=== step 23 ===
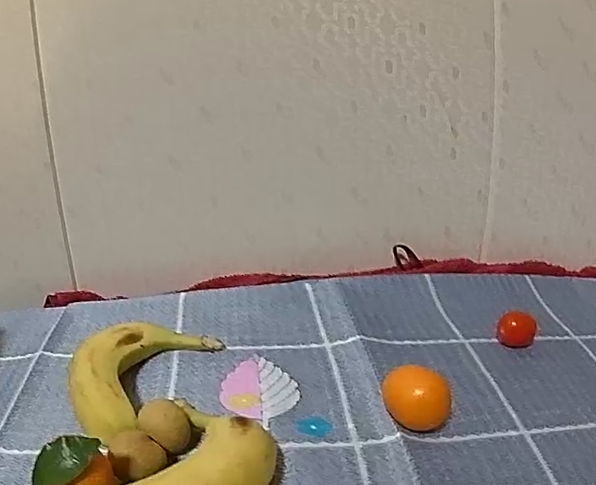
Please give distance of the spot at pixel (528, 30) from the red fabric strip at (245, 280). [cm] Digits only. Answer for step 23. 36.5
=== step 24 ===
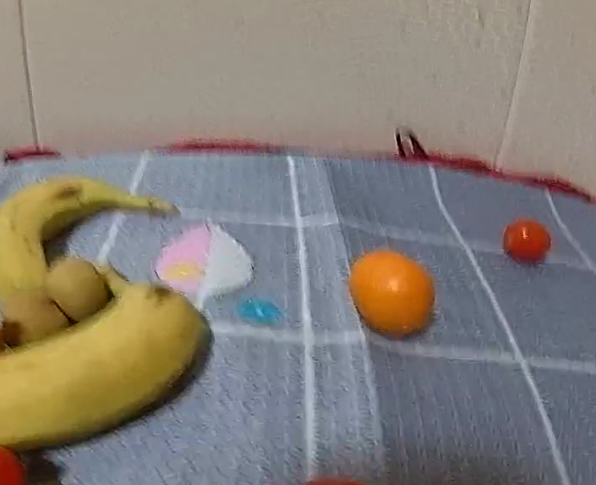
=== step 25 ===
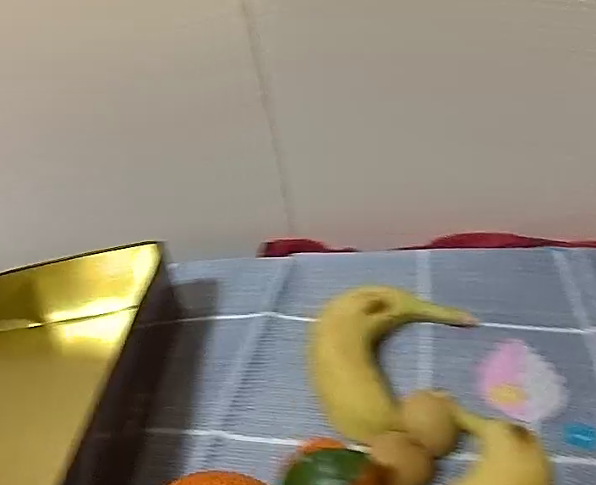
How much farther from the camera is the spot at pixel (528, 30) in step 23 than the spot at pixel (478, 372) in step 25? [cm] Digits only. 16.9
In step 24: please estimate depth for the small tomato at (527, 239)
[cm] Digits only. 30.1
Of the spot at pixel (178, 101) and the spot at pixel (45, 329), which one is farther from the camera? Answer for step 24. spot at pixel (178, 101)
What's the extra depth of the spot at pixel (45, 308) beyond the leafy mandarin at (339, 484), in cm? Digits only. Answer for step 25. 20.6
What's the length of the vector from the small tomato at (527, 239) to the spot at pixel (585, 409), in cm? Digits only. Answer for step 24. 12.1
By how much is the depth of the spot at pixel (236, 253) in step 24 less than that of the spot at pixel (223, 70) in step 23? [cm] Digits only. 14.3
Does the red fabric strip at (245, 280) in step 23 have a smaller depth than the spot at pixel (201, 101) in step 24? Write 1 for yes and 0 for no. 0
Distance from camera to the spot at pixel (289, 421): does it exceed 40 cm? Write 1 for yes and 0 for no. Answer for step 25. 0
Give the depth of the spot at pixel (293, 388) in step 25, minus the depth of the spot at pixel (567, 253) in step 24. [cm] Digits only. -6.3
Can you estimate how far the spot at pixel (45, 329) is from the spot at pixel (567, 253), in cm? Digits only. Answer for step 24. 32.7
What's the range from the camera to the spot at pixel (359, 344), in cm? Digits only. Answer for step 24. 22.0
